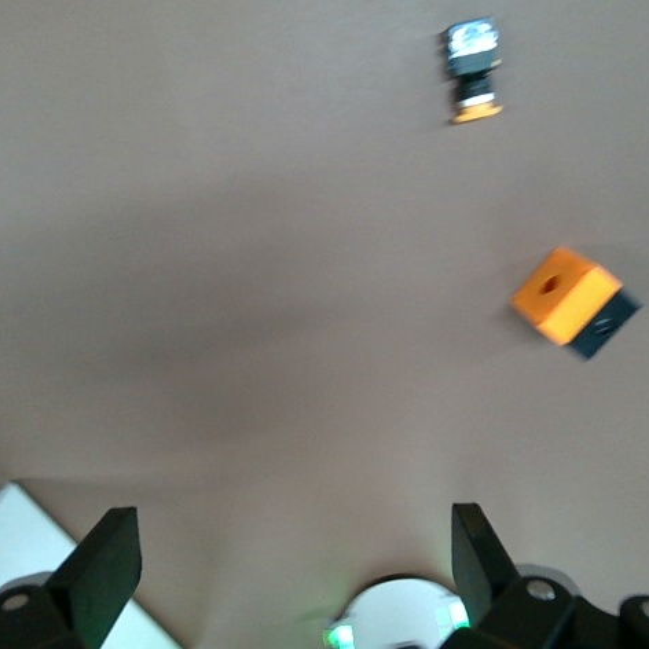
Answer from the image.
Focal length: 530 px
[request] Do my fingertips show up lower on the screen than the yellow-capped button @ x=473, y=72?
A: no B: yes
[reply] B
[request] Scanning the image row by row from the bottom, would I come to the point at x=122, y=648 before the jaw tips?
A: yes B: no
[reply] A
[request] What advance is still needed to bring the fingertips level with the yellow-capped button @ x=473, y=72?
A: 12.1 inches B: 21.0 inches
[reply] A
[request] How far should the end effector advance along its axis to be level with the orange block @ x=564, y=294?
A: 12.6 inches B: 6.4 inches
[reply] A
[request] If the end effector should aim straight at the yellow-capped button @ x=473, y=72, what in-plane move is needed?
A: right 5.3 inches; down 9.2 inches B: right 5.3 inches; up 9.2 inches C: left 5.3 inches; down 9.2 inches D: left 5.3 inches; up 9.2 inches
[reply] B
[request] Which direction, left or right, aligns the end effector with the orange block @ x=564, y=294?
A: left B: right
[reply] B
